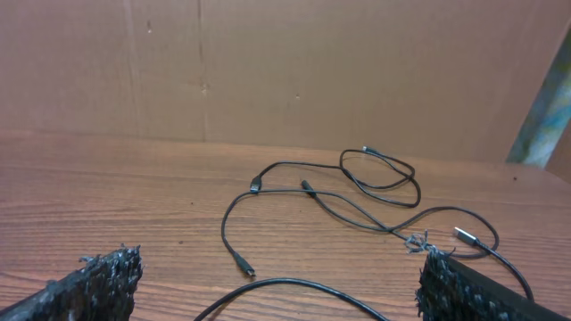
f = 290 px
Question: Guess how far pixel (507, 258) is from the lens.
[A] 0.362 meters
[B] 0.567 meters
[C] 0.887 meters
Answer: A

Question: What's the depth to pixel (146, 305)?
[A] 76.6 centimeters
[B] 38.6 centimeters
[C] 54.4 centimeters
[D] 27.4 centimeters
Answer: D

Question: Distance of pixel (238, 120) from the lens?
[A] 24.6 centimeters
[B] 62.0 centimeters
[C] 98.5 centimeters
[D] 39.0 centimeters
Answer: B

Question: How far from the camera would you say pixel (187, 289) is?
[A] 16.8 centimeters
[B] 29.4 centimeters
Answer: B

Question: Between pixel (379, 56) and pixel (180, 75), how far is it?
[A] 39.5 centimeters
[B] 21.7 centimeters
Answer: A

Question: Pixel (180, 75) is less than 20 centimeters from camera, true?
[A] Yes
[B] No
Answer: B

